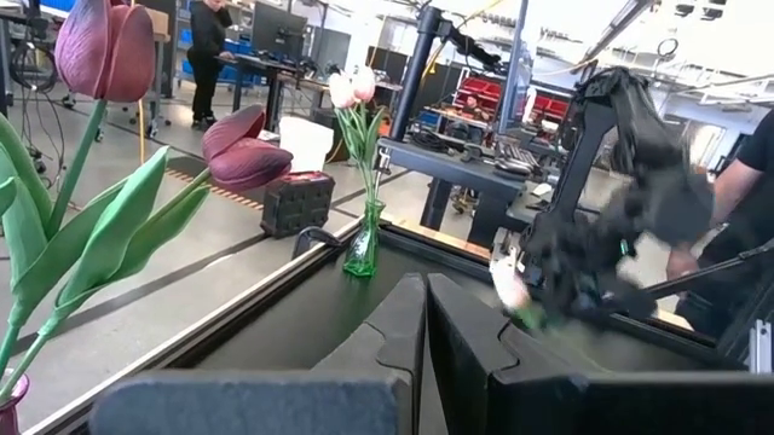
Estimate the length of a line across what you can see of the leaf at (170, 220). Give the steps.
True size ~ 6.0 cm
Edge pixels: (118, 269), (206, 187)
Size in pixels = sqrt((206 - 118)**2 + (269 - 187)**2) = 120 px
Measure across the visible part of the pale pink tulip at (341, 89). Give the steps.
True size ~ 4.4 cm
Edge pixels: (338, 74), (345, 107)
Size in pixels = sqrt((345 - 338)**2 + (107 - 74)**2) = 34 px
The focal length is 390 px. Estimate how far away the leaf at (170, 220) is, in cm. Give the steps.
Distance = focal length * true size / size in pixels = 390 * 6.0 / 120 = 19.5 cm
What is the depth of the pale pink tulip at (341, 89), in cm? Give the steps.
Distance = focal length * true size / size in pixels = 390 * 4.4 / 34 = 50.5 cm
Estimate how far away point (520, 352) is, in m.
0.063
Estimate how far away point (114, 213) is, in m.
0.175
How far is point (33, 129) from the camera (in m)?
3.052
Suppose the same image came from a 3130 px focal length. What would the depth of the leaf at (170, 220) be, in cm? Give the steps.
Distance = focal length * true size / size in pixels = 3130 * 6.0 / 120 = 156.5 cm
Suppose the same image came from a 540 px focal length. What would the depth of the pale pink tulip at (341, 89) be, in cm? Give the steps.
Distance = focal length * true size / size in pixels = 540 * 4.4 / 34 = 69.9 cm
